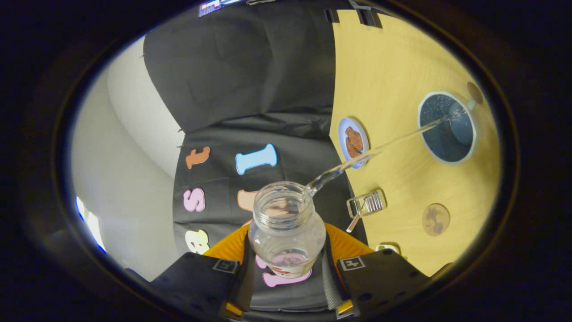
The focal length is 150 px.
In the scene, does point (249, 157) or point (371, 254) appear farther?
point (249, 157)

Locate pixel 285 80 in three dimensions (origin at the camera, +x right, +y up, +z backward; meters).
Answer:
(-0.037, 0.654, -0.809)

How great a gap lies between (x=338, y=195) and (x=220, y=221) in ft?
2.24

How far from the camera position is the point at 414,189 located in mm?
219

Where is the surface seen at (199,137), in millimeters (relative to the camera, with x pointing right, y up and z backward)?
(-860, 316, -1164)

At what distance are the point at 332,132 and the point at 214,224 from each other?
0.90 metres

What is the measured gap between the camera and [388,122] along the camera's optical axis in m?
0.27

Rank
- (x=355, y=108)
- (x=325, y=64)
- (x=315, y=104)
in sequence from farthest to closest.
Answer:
(x=315, y=104) → (x=325, y=64) → (x=355, y=108)

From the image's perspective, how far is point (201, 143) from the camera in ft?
3.71

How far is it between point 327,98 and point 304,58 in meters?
0.40

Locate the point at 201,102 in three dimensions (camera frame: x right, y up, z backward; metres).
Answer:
(-0.717, 0.596, -0.910)

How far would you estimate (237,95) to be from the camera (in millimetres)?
902

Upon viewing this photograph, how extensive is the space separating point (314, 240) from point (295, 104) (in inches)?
43.22

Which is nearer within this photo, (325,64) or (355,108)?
(355,108)

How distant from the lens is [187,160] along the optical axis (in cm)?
106.5

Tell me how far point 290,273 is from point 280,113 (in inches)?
43.67

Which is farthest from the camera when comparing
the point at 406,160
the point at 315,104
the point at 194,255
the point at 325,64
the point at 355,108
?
the point at 315,104

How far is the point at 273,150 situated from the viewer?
35.14 inches

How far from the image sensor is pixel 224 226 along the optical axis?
0.72m

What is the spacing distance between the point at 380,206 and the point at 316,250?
0.33m

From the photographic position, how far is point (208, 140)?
111.7 centimetres

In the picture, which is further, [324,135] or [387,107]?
[324,135]

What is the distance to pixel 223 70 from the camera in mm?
675
